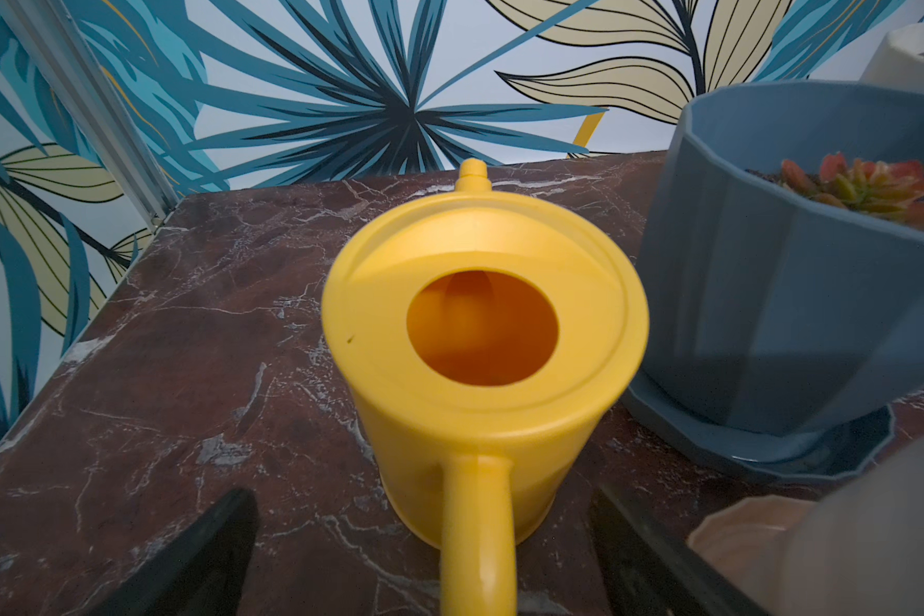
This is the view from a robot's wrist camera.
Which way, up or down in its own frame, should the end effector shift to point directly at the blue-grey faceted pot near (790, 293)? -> Up.
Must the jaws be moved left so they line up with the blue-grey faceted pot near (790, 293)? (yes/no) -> No.
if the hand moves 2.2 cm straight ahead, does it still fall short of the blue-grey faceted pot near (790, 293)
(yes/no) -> Yes.
